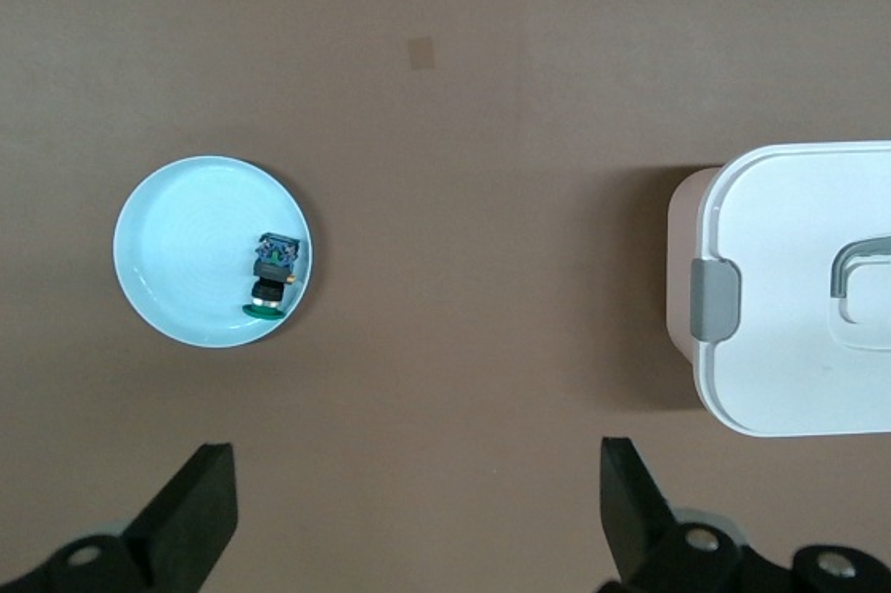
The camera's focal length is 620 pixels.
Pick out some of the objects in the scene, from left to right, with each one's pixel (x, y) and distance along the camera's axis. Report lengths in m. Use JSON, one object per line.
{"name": "light blue plate", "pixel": [185, 241], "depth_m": 0.600}
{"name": "small toy figurine", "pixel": [273, 267], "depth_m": 0.578}

